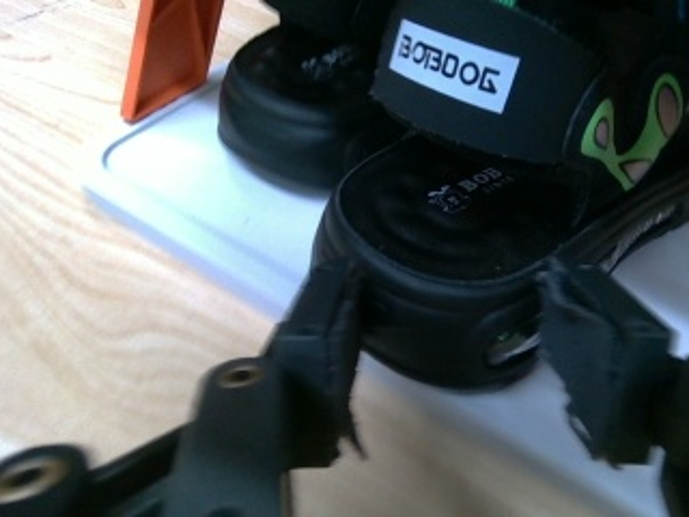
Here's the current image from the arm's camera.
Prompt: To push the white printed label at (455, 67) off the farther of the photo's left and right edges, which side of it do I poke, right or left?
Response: Right

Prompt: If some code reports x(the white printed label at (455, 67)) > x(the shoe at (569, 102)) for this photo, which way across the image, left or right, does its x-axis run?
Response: Left

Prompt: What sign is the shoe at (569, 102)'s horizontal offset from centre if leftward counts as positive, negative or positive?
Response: Negative

